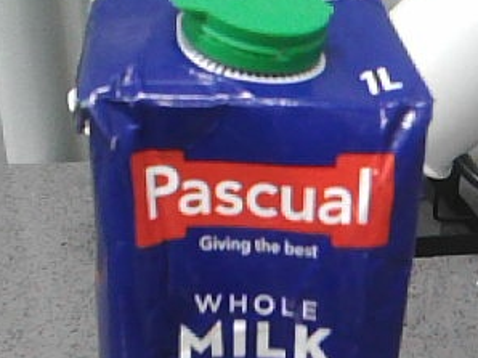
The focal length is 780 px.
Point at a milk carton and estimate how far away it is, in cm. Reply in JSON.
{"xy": [255, 101], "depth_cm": 15.7}
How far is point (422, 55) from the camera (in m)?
0.40
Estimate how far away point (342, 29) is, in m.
0.18
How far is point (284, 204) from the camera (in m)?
0.17
